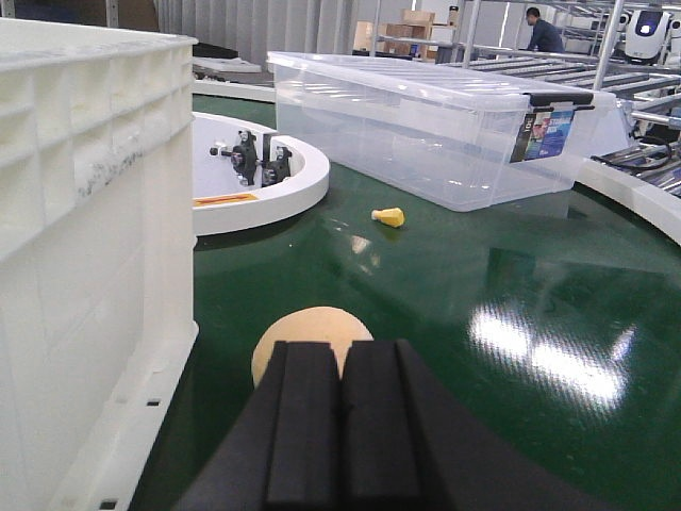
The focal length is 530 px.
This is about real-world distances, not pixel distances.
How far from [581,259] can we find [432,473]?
0.647m

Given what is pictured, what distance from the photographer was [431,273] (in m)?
0.573

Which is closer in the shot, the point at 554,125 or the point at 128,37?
the point at 128,37

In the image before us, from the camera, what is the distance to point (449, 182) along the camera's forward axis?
0.780 m

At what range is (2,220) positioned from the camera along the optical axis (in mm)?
158

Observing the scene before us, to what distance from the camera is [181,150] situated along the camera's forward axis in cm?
34.5

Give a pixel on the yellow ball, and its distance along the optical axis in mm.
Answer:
(308, 330), 330 mm

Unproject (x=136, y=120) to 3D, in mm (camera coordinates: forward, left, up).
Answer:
(256, 99, 57)

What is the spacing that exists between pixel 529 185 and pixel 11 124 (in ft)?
2.701

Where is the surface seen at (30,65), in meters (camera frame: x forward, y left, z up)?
(0.155, 0.091, 0.051)

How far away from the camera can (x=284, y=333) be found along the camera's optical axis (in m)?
0.335

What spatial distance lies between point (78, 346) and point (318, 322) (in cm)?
14.3

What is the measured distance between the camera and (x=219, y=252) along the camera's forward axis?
565mm

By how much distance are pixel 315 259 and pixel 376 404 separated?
0.482m

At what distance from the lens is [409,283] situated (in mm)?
544

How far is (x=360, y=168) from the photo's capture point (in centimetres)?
94.5

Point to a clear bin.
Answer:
(427, 129)

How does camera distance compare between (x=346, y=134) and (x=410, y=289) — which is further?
(x=346, y=134)

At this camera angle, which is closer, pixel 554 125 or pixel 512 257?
pixel 512 257
